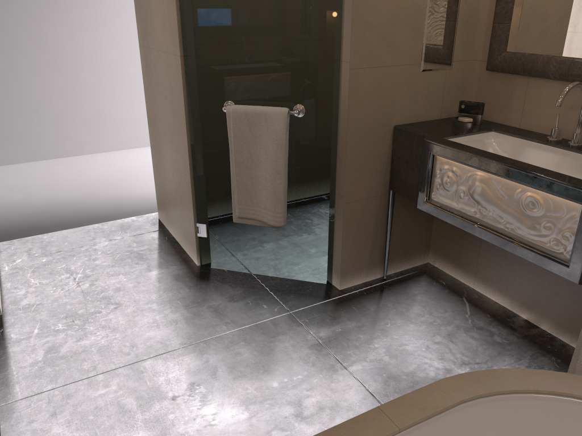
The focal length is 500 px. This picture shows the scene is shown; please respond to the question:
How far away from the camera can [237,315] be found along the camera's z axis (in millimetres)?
2458

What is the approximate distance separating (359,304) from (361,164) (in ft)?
2.32

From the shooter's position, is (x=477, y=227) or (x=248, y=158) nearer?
(x=477, y=227)

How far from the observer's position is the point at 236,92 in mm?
5563

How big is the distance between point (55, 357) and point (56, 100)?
3.31m

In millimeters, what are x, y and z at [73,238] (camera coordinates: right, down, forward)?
(-1412, 131, 3264)

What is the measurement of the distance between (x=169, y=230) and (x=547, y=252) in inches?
91.4

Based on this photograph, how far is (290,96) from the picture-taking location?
5475 mm

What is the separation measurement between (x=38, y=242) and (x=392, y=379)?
7.82 ft

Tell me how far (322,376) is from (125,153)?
3.75 meters

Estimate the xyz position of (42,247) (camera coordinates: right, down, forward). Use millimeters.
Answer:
(-1547, 186, 3136)

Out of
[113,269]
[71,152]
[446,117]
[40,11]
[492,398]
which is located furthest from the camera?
[71,152]

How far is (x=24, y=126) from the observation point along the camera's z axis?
4686 mm

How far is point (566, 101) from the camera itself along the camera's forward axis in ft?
7.19

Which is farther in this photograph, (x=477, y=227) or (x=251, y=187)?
(x=251, y=187)

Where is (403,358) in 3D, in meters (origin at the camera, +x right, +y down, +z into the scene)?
(0.48, 0.60, 2.16)

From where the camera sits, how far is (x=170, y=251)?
3.09 m

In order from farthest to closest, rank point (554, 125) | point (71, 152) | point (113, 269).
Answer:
point (71, 152)
point (113, 269)
point (554, 125)

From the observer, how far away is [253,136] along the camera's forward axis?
2.43 metres

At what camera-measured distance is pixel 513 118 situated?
2.44 m

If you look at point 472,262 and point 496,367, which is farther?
point 472,262

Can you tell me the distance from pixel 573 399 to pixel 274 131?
1.62 meters

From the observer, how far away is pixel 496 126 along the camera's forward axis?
2433mm
